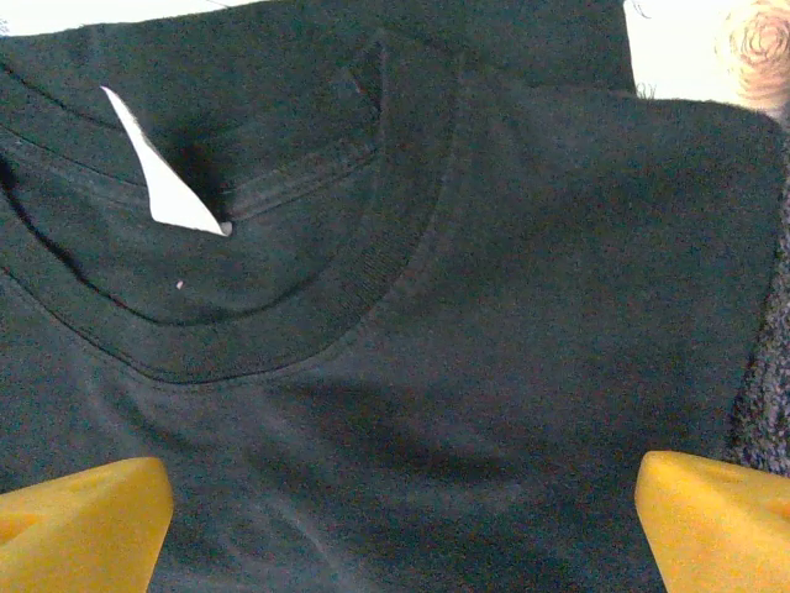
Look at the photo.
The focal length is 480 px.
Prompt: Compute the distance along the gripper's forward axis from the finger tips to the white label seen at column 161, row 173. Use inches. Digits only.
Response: 3.7

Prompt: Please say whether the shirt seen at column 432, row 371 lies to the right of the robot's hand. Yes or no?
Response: Yes.

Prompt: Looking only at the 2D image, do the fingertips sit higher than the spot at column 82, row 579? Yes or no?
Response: Yes.

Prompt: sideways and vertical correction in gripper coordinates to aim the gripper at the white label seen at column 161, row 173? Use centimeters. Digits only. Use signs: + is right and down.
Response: [-8.0, -4.1]

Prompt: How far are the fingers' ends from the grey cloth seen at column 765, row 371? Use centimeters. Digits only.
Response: 11.3

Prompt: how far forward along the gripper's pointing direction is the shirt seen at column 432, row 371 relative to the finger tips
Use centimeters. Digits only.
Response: 6.3

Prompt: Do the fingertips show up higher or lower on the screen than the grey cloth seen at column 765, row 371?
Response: Lower.

